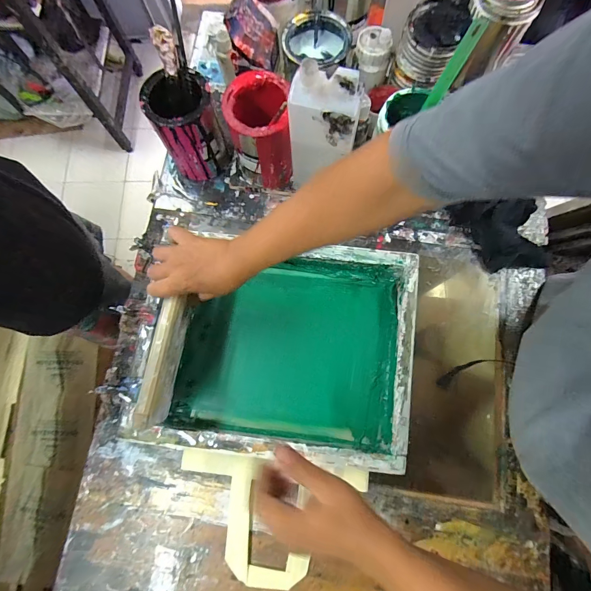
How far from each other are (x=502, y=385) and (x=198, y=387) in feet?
1.75

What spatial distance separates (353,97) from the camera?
0.41 meters

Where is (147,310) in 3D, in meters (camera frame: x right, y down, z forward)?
(-0.245, 0.026, 0.526)

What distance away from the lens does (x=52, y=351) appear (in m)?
1.39

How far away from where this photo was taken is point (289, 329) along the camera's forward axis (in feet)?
1.84

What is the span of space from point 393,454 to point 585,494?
0.26 meters

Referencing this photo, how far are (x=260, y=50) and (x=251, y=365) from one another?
51.9cm

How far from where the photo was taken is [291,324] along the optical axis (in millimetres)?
562

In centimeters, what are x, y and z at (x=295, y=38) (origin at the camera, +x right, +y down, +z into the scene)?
(0.1, -42.9, 54.1)

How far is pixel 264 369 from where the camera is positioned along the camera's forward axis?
1.795 ft

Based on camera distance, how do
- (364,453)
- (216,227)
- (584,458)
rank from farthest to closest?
(216,227), (364,453), (584,458)

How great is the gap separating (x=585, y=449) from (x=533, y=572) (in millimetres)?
390

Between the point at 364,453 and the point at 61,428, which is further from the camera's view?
the point at 61,428

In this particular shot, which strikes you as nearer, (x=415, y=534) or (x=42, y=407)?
(x=415, y=534)

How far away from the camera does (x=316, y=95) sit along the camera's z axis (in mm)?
412

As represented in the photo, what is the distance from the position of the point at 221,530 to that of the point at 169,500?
0.10 metres

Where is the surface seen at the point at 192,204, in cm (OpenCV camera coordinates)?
(-19.9, -17.5, 62.0)

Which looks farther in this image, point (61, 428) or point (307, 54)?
point (61, 428)

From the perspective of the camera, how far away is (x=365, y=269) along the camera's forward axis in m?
0.56

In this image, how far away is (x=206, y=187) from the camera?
2.061ft

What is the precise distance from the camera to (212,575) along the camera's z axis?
1.554ft

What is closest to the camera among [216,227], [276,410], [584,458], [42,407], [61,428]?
[584,458]

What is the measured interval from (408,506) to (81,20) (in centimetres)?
213.6
